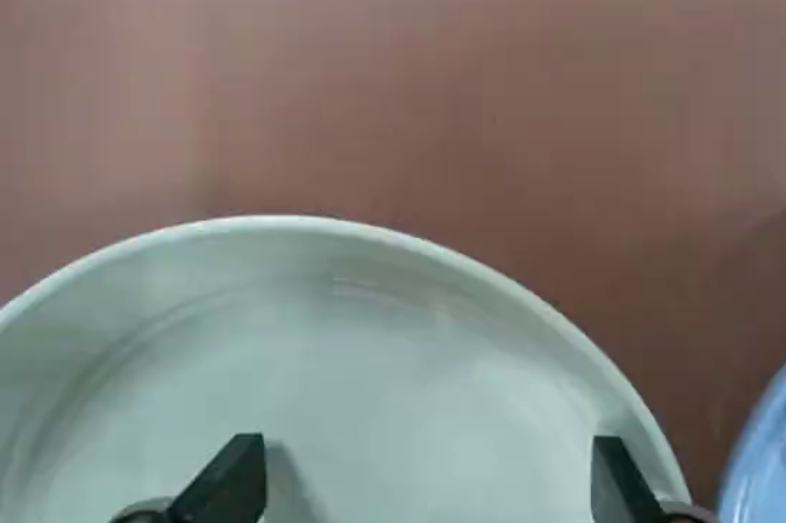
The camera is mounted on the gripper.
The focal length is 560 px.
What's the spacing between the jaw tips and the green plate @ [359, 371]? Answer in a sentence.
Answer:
The separation between the fingertips and the green plate @ [359, 371] measures 31mm.
